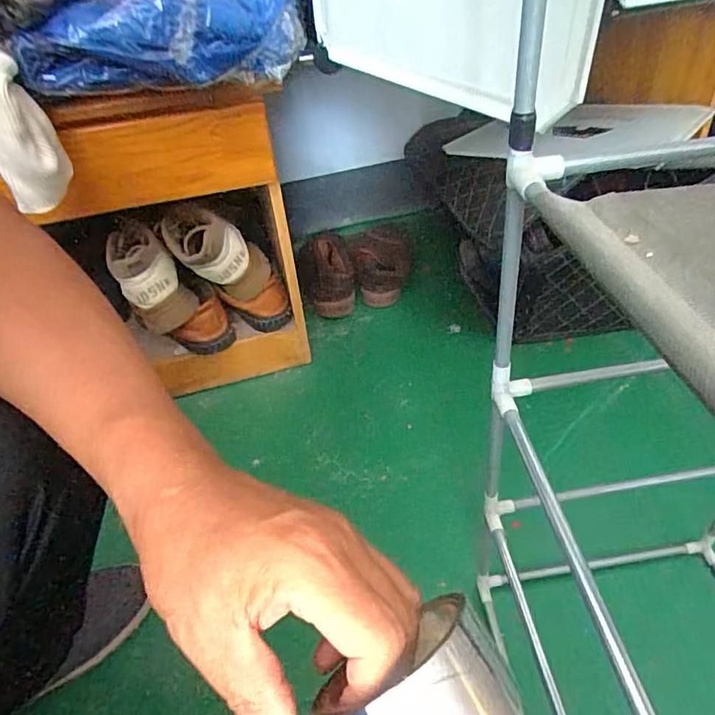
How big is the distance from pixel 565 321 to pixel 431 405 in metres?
0.278

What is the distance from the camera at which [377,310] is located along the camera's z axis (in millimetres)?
1058

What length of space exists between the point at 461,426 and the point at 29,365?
2.047 feet

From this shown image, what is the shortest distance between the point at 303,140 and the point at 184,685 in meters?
1.061

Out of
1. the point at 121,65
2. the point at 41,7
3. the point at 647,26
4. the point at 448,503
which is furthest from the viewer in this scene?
the point at 647,26

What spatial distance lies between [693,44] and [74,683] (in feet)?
4.154

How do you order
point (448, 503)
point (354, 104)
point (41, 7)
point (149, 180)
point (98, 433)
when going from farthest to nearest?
point (354, 104) → point (448, 503) → point (149, 180) → point (41, 7) → point (98, 433)

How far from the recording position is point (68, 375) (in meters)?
0.276

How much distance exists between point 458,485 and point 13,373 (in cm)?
58.6

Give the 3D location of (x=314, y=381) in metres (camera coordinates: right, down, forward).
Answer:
(-0.075, 0.042, 0.952)

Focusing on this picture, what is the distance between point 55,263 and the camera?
0.322 meters

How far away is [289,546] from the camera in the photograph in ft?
0.718

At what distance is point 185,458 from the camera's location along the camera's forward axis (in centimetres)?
26.0

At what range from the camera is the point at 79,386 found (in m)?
0.275

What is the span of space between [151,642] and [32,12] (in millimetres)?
635

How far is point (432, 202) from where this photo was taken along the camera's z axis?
113.6 cm

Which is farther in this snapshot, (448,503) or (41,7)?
(448,503)

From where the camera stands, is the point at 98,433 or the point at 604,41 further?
the point at 604,41

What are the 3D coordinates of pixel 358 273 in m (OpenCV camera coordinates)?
(0.003, -0.163, 1.007)

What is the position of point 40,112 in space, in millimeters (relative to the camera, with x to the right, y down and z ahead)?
(-319, -249, 531)

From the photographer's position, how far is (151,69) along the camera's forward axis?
0.495 meters

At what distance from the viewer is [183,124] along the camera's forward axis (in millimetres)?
615

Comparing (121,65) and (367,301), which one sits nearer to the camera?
(121,65)
